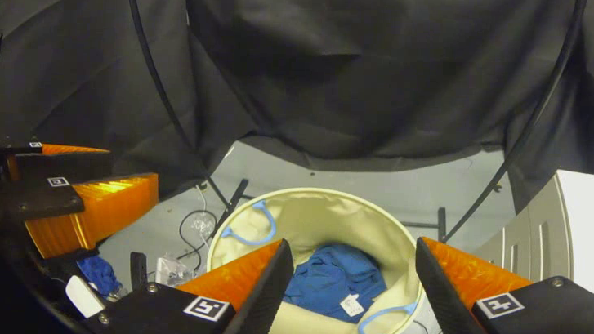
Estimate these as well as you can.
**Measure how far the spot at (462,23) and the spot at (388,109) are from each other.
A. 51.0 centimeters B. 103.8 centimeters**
A

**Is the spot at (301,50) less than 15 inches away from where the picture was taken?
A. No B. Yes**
A

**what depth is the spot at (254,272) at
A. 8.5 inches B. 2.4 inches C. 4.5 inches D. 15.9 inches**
C

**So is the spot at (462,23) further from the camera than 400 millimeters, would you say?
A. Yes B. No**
A

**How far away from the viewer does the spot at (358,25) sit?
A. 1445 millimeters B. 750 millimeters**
B

